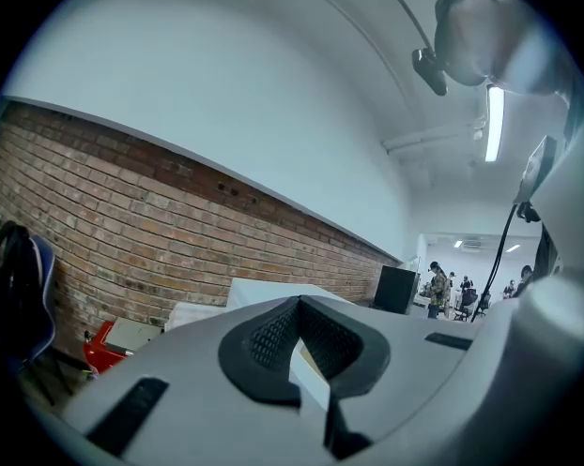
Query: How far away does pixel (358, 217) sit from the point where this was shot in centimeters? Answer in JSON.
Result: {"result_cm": 121.1}
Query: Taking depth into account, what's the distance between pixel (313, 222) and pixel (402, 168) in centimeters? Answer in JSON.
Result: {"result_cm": 262.3}
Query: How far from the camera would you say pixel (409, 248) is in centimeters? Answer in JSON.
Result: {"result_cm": 260.0}
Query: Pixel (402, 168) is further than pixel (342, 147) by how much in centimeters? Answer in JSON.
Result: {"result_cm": 118.2}
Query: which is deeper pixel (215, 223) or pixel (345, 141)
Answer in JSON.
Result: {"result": "pixel (345, 141)"}
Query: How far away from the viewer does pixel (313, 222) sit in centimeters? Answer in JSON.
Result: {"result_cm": 107.0}
